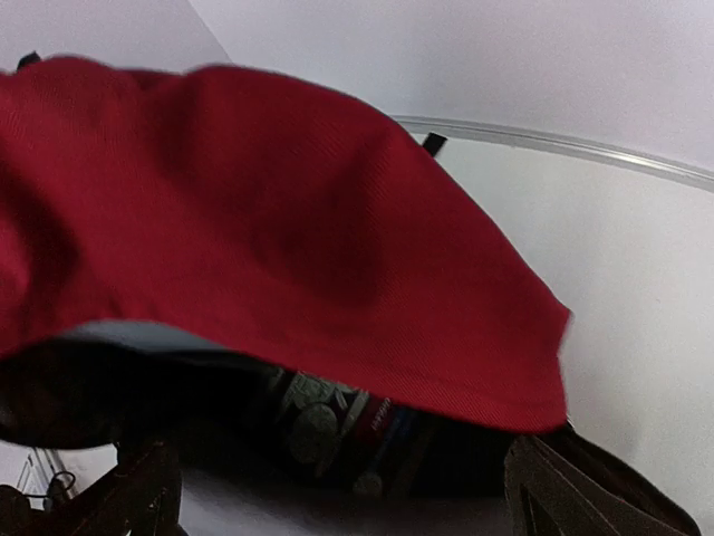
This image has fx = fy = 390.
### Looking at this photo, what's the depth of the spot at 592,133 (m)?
It's about 0.380m away.

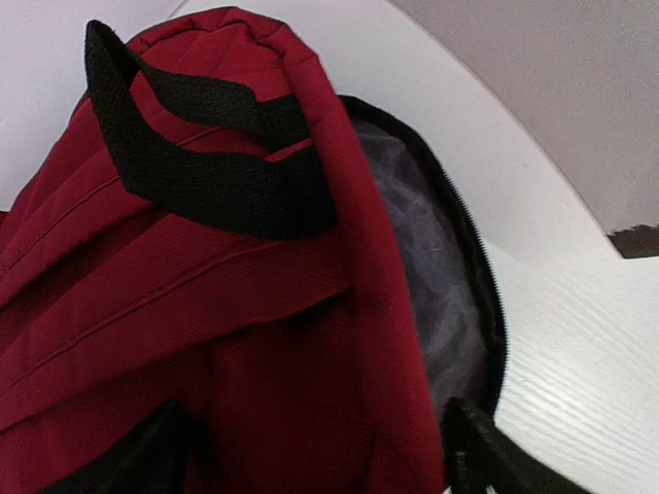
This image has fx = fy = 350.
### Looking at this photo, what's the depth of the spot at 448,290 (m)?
It's about 0.175m away.

